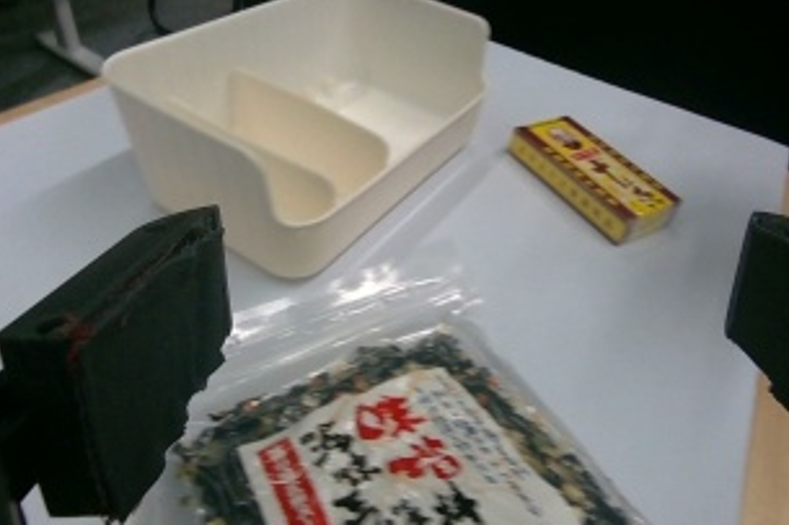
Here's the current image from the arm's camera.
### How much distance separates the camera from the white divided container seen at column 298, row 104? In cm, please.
Depth: 35.0 cm.

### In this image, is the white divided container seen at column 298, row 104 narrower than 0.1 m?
no

